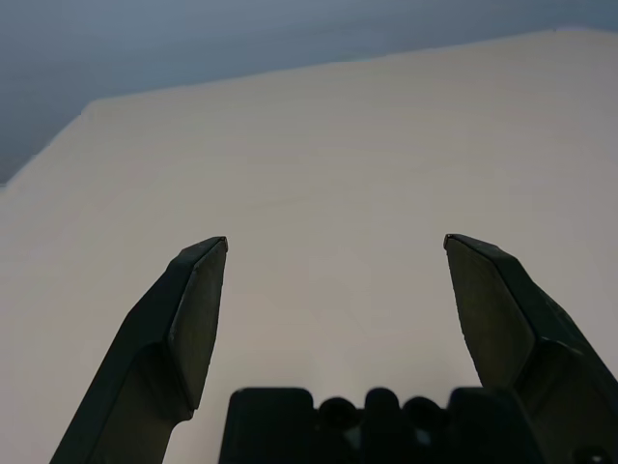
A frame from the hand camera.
Operator: What distance is pixel (546, 387) from the camera at?
A) 4.2 centimetres
B) 8.0 centimetres
Robot: B
Operator: Kindly provide the distance between pixel (154, 310) and pixel (190, 382).
Robot: 1.8 centimetres
Operator: At what distance from the camera does pixel (553, 406) appear?
A) 3.7 centimetres
B) 16.4 centimetres
C) 7.8 centimetres
Robot: C
Operator: Looking at this photo, what's the depth of pixel (190, 382)?
A) 8.6 centimetres
B) 4.7 centimetres
Robot: A
